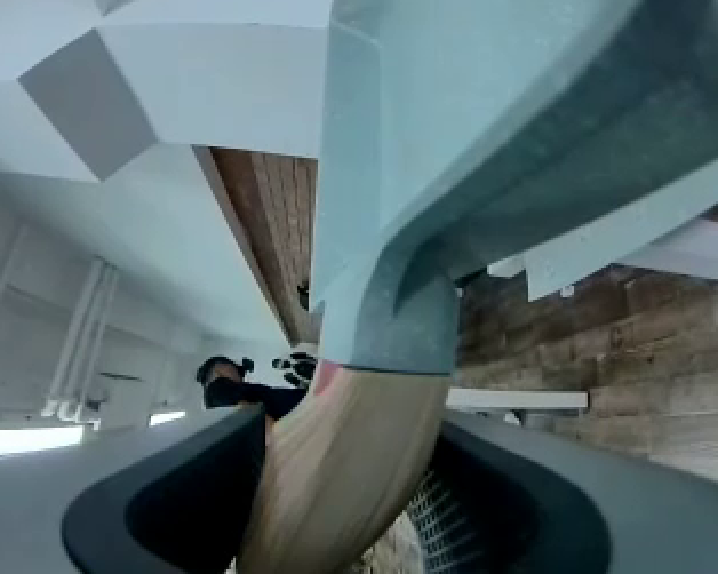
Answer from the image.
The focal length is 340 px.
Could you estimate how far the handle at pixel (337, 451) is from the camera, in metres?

about 0.082 m

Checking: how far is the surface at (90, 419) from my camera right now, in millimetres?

about 2506 mm

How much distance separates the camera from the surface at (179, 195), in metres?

about 1.175 m

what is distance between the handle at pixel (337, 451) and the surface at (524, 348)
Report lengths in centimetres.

about 149.0 cm

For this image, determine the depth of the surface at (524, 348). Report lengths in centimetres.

about 138.2 cm

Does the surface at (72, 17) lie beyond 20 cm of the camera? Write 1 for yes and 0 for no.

1

